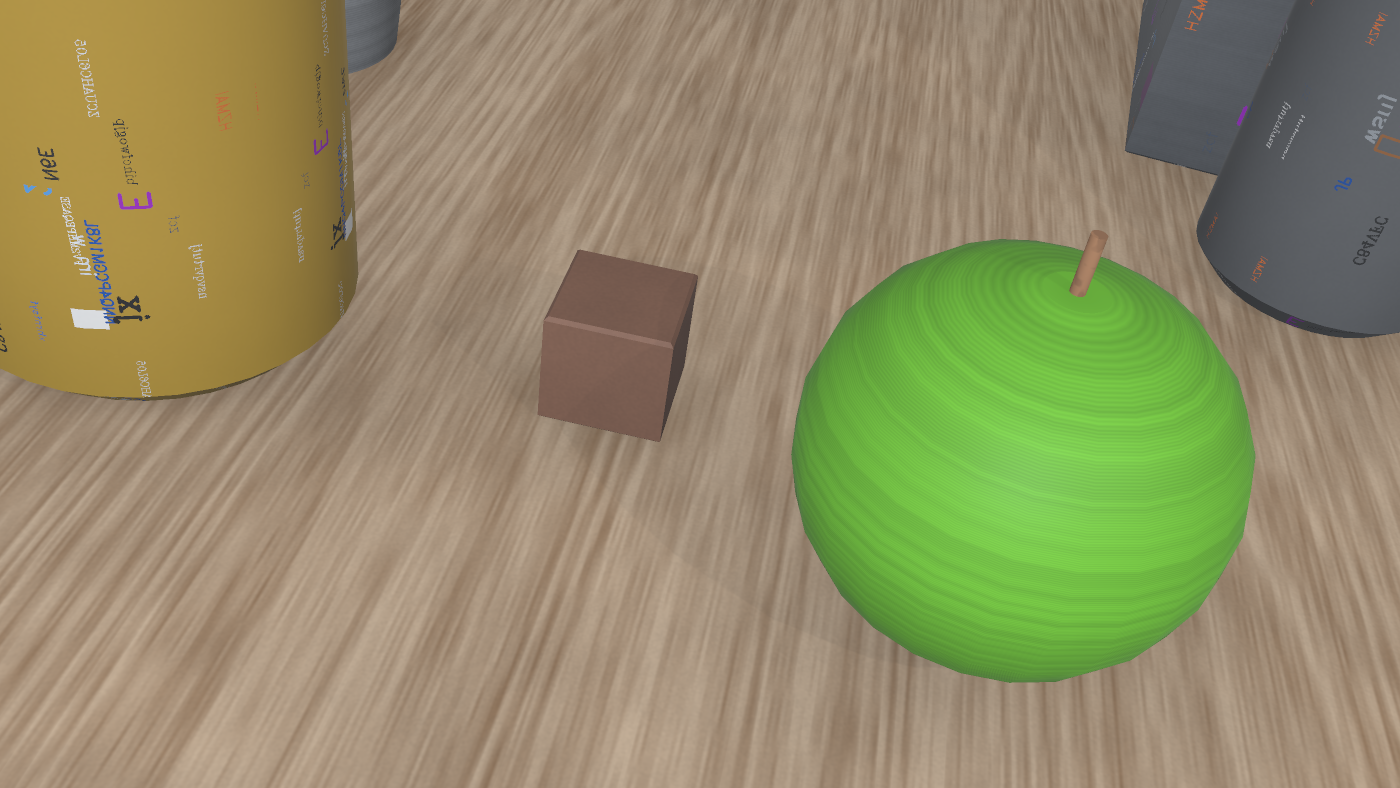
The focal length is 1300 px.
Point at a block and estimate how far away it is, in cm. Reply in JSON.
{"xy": [616, 344], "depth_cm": 24.3}
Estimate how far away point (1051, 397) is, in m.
0.18
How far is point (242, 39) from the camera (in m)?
0.21
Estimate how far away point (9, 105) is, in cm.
20.1
